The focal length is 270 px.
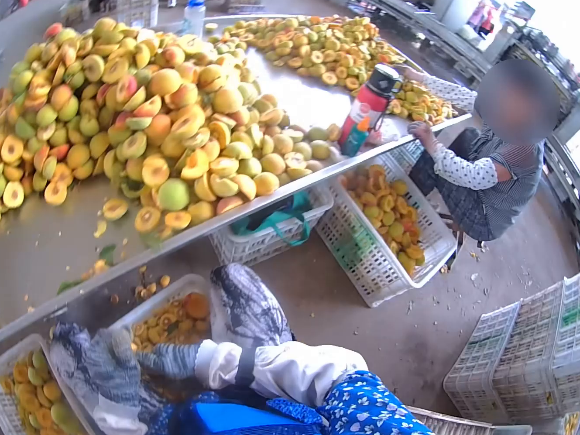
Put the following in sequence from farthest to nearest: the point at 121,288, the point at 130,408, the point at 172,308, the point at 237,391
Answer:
the point at 121,288 > the point at 172,308 > the point at 237,391 > the point at 130,408

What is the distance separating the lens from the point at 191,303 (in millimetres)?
627

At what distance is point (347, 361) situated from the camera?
1.075ft

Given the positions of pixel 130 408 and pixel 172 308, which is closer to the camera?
pixel 130 408

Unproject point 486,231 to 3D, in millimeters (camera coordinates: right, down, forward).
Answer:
(825, 52, 908)

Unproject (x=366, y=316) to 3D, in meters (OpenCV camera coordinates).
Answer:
(0.300, 0.390, 0.978)

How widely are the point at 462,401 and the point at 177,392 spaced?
1.10m

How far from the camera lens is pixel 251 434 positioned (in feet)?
0.72

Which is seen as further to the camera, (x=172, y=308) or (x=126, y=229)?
(x=172, y=308)

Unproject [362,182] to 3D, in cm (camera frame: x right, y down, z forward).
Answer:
(28.9, -14.1, 103.7)

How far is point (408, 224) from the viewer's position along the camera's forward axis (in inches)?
41.18

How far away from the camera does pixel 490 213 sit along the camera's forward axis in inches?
34.42

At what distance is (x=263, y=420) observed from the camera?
0.26m

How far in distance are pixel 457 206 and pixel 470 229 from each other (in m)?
0.12

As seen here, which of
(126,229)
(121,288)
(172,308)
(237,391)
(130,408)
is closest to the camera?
(130,408)

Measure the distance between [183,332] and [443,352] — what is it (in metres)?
1.07

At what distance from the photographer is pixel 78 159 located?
0.51 meters

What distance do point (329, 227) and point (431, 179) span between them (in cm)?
48.4

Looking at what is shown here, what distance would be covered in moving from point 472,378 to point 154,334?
1.13 meters

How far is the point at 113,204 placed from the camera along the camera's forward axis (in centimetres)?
49.3

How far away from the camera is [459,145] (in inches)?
50.01

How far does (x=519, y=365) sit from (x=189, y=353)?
1.02m
